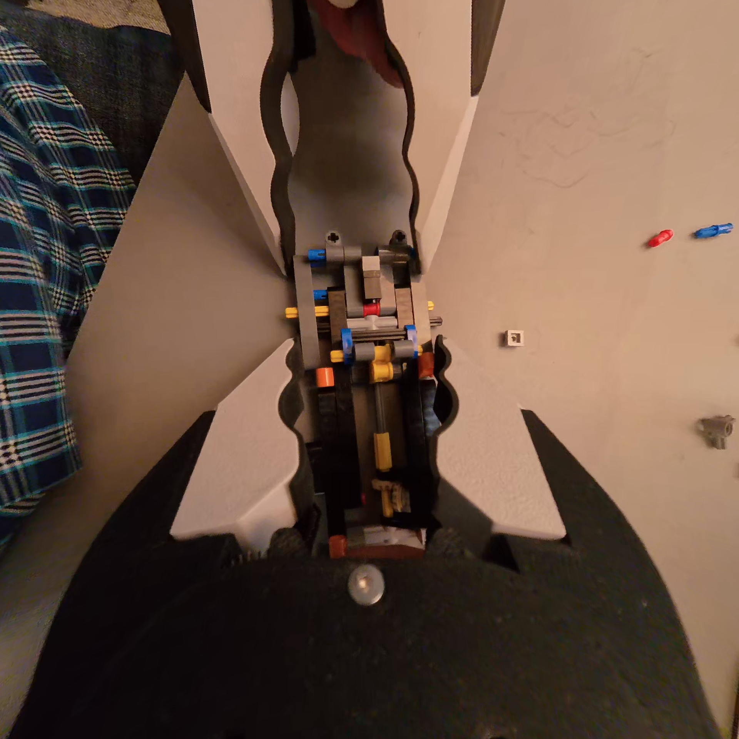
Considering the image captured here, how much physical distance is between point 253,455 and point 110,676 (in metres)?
0.041

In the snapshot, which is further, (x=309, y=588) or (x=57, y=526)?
(x=57, y=526)

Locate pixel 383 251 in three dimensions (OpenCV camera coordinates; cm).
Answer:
(0.6, -5.4, 14.3)

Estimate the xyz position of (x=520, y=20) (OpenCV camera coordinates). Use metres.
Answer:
(0.087, -0.201, 0.178)

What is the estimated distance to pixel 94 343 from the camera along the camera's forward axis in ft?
0.489

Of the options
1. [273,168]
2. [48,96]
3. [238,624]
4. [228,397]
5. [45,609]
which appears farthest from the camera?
[48,96]

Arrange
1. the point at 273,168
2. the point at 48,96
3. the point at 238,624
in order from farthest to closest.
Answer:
the point at 48,96 > the point at 273,168 > the point at 238,624

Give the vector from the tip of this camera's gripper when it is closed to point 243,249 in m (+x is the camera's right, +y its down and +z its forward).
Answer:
(-0.065, -0.046, 0.005)

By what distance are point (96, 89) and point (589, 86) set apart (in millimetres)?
276

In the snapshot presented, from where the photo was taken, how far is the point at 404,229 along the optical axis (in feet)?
0.535

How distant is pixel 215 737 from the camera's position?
3.6 centimetres

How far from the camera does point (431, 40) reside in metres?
0.092

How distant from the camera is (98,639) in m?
0.046

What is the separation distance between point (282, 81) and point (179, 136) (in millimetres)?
85

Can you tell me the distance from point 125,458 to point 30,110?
0.588 feet

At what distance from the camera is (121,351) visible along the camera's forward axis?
5.88 inches

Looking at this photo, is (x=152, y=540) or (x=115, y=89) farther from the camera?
(x=115, y=89)

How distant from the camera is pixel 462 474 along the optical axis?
7.2 centimetres

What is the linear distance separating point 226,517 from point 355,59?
229 millimetres

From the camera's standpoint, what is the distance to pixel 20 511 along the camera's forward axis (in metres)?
0.118

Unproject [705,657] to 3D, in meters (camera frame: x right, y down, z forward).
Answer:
(0.161, 0.138, 0.149)

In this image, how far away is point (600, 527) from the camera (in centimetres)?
6.1

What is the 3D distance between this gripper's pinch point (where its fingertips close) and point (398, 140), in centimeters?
11.1

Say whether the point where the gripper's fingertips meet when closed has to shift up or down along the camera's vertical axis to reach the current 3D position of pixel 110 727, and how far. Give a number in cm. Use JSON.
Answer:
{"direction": "down", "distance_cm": 5.7}

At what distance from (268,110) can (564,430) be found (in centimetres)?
18.9

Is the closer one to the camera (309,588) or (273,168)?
(309,588)

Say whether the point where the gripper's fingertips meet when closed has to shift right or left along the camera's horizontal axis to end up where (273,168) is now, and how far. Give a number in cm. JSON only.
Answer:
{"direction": "left", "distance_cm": 3.6}
